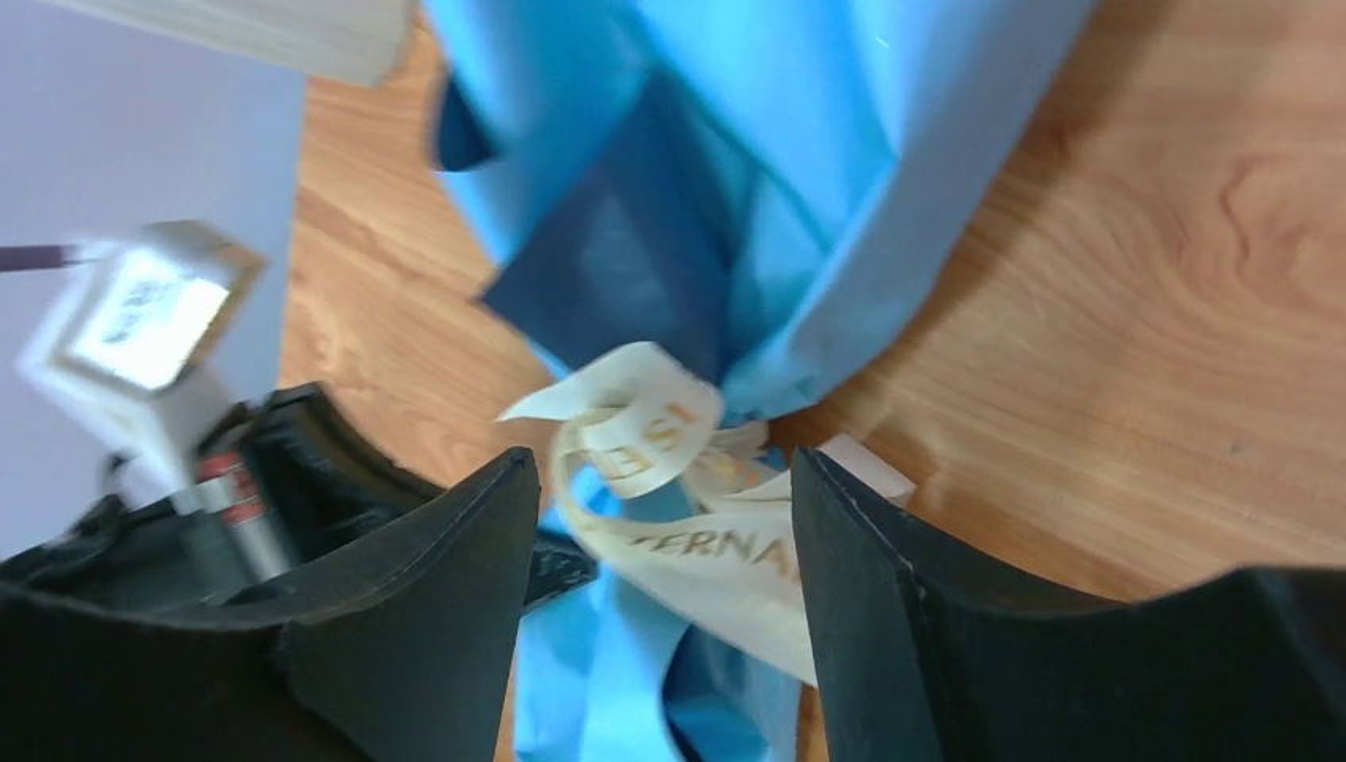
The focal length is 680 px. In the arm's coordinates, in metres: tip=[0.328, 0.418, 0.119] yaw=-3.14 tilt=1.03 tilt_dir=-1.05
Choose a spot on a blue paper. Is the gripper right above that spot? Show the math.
Blue paper: pixel (721, 159)
Where the gripper would land: (846, 422)
Offset right in the picture ~ -0.015 m
Offset up in the picture ~ 0.079 m
Picture right, in the arm's axes = (cos(yaw), sin(yaw)) = (cos(-3.14), sin(-3.14)) = (-1.000, -0.002)
Picture up, in the arm's axes = (-sin(yaw), cos(yaw)) = (0.002, -1.000)
Move = offset right * picture right + offset up * picture up = -0.015 * (-1.000, -0.002) + 0.079 * (0.002, -1.000) = (0.015, -0.079) m
New position = tip + move = (0.328, 0.418) + (0.015, -0.079) = (0.343, 0.339) m
Length of the move = sqrt(0.015**2 + (-0.079)**2) = 0.080 m
Lined up (within 0.02 m)? 0.080 >= 0.02, so no
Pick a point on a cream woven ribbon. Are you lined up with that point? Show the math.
Cream woven ribbon: pixel (713, 564)
Where the gripper would land: (846, 422)
Offset right in the picture ~ -0.002 m
Offset up in the picture ~ -0.031 m
Picture right, in the arm's axes = (cos(yaw), sin(yaw)) = (cos(-3.14), sin(-3.14)) = (-1.000, -0.002)
Picture up, in the arm's axes = (-sin(yaw), cos(yaw)) = (0.002, -1.000)
Move = offset right * picture right + offset up * picture up = -0.002 * (-1.000, -0.002) + (-0.031) * (0.002, -1.000) = (0.002, 0.031) m
New position = tip + move = (0.328, 0.418) + (0.002, 0.031) = (0.330, 0.449) m
Length of the move = sqrt(0.002**2 + 0.031**2) = 0.031 m
Lined up (within 0.02 m)? 0.031 >= 0.02, so no
